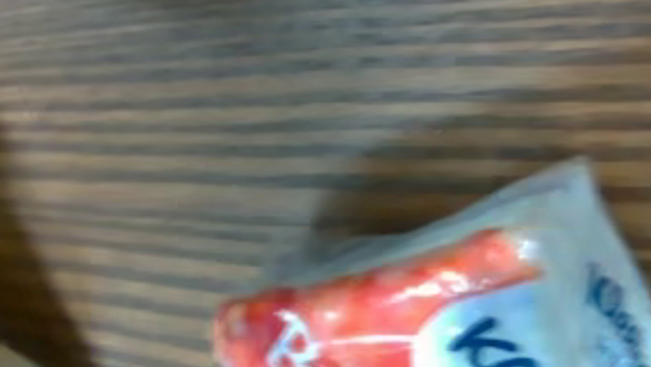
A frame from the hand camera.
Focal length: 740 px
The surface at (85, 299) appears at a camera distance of 20 centimetres.
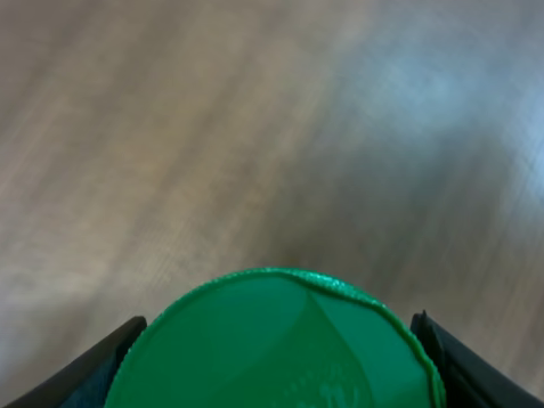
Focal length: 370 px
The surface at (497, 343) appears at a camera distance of 19 centimetres.
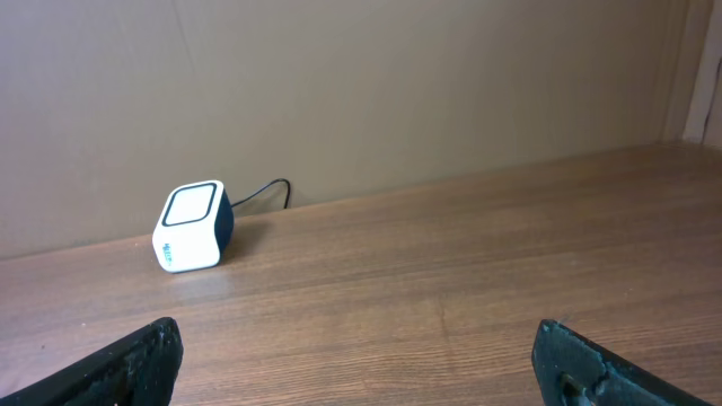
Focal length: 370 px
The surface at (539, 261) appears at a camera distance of 40 centimetres.
